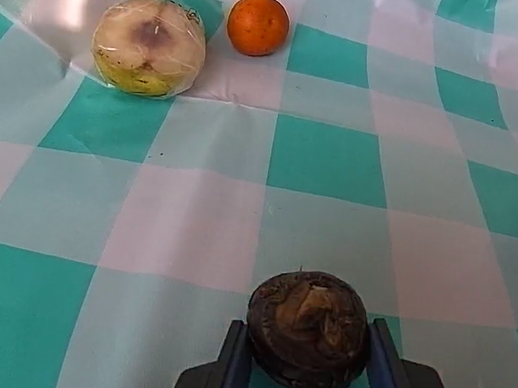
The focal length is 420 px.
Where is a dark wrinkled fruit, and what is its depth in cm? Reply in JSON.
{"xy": [306, 318], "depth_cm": 10.9}
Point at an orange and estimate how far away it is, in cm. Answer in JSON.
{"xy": [257, 28], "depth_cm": 23.7}
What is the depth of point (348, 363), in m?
0.107
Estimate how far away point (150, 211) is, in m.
0.155
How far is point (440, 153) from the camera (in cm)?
23.2
